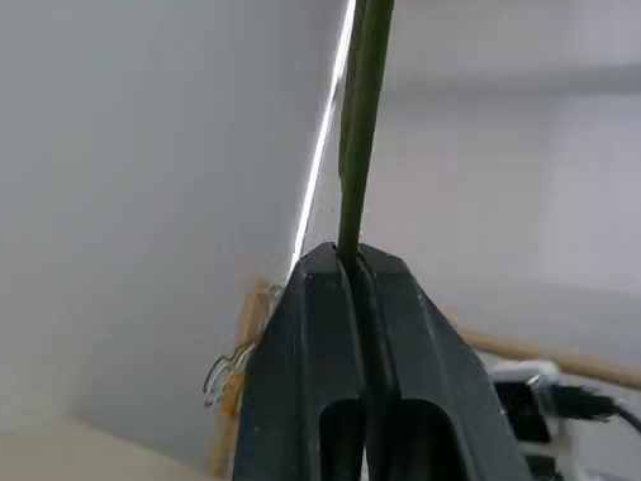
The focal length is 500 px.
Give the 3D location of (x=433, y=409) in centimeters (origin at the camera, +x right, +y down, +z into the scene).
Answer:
(1.4, 2.1, 6.2)

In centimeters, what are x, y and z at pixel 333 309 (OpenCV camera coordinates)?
(0.2, 1.0, 7.2)

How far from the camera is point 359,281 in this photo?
3.14 inches

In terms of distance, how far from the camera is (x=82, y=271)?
0.805 meters

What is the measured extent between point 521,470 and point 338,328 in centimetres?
2.8

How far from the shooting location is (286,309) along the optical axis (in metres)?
0.076

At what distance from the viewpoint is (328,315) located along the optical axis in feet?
0.234

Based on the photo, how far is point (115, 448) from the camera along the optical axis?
0.801 m

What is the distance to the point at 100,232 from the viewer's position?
824 millimetres

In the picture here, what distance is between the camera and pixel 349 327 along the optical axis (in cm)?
7.0

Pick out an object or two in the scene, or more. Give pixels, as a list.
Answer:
- wire (364, 105)

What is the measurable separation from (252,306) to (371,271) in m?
0.758

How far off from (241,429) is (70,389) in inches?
35.22

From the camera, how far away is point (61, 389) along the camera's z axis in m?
0.806

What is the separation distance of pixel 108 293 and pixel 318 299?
2.877 ft
